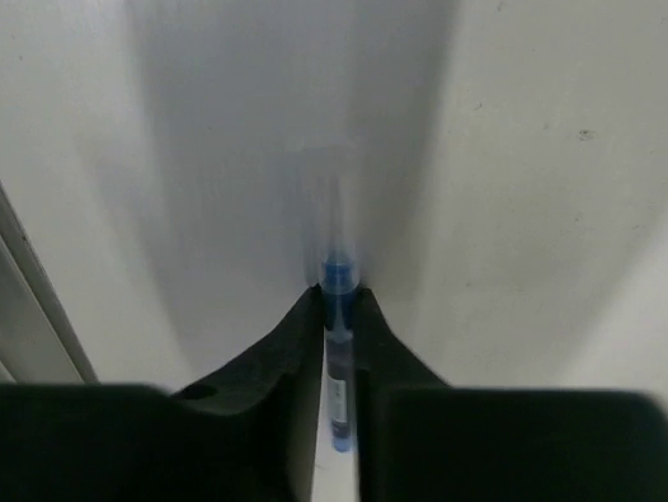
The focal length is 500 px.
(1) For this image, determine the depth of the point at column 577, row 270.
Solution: Approximately 13.6 centimeters
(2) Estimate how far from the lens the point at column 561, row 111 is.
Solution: Approximately 10.2 centimeters
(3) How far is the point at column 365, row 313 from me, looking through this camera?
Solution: Approximately 11.9 centimeters
